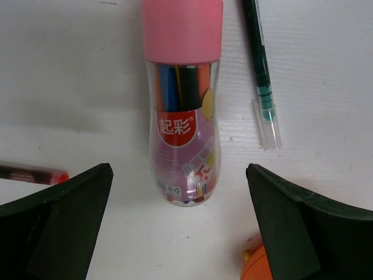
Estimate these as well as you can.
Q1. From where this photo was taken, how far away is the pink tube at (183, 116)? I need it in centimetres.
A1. 12 cm

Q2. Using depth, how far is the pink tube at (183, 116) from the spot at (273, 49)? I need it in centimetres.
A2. 8 cm

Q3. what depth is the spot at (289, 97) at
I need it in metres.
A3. 0.17 m

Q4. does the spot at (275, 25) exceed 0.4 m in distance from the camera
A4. No

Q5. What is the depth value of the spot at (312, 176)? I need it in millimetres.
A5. 214 mm

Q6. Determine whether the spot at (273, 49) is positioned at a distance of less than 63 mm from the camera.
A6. No

